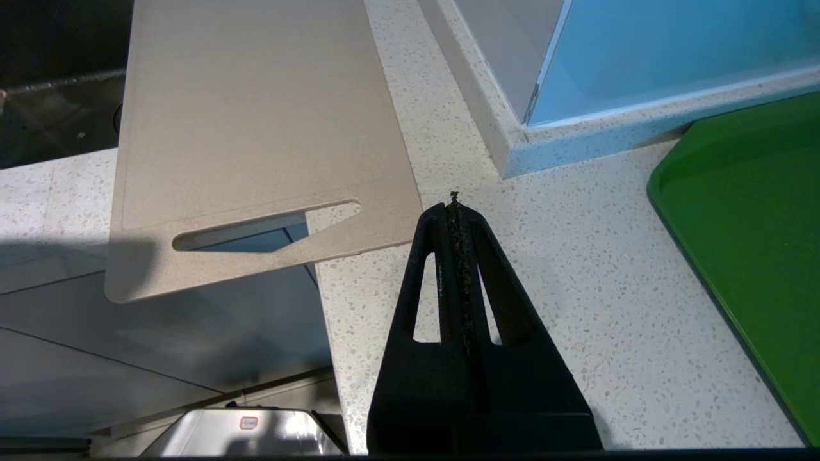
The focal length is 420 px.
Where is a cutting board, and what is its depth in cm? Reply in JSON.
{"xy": [260, 133], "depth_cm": 38.5}
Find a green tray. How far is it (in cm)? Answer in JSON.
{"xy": [735, 178], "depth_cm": 34.6}
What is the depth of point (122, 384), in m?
0.695
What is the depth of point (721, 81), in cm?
34.2
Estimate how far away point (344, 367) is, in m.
0.288
